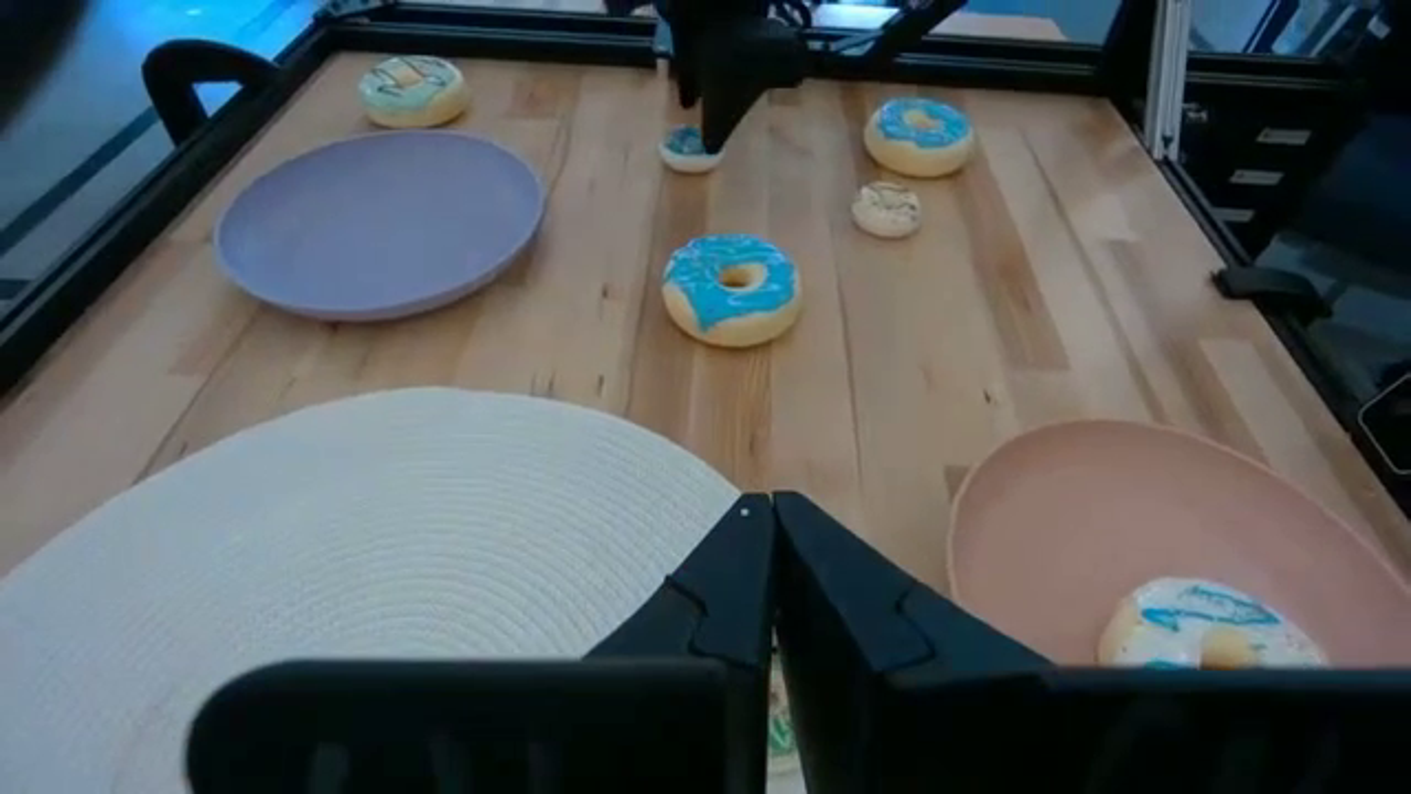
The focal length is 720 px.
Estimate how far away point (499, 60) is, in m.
0.658
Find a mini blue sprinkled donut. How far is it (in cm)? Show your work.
Location: (693, 151)
Opposite edges: (668, 133), (705, 171)
Span in pixels = sqrt((705 - 668)^2 + (171 - 133)^2) = 53 px
Real span: about 4.1 cm
Distance = focal length * real span / span in pixels = 720 * 4.1 / 53 = 55.7 cm
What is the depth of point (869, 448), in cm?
37.0
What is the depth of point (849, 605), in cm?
6.9
